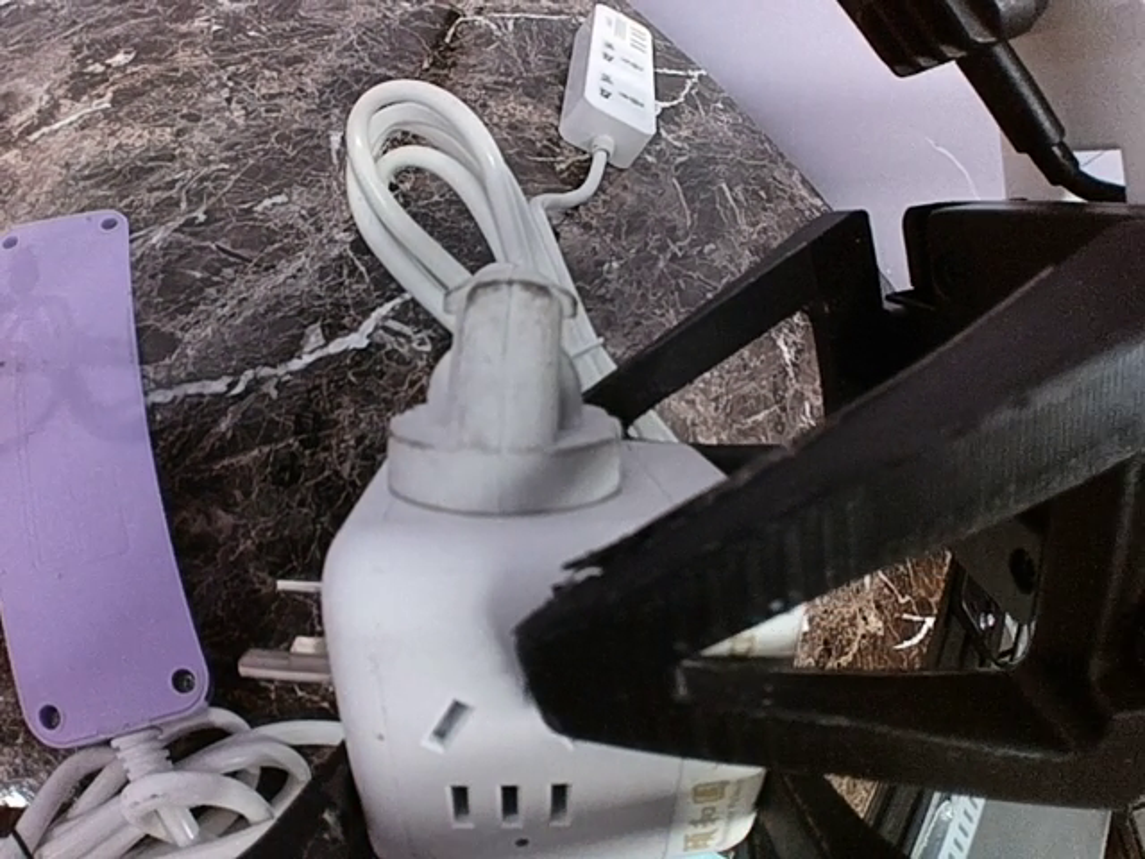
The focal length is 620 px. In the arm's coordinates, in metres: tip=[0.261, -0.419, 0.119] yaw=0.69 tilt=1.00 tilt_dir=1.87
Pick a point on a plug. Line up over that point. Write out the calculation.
Plug: at (610, 90)
Where the gripper would land: (571, 757)
Error right in the picture ≈ 0.073 m
Error up in the picture ≈ 0.334 m
Picture right, in the arm's axes = (cos(yaw), sin(yaw)) = (cos(0.69), sin(0.69)) = (0.771, 0.637)
Picture up, in the arm's axes = (-sin(yaw), cos(yaw)) = (-0.637, 0.771)
Move = error right × picture right + error up × picture up = 0.073 × (0.771, 0.637) + 0.334 × (-0.637, 0.771) = (-0.156, 0.304) m
Goal = tip + move = (0.261, -0.419) + (-0.156, 0.304) = (0.105, -0.115) m
Distance to move = √((-0.156)² + 0.304²) = 0.342 m
Lined up already (within 0.02 m)? 0.342 ≥ 0.02, so no
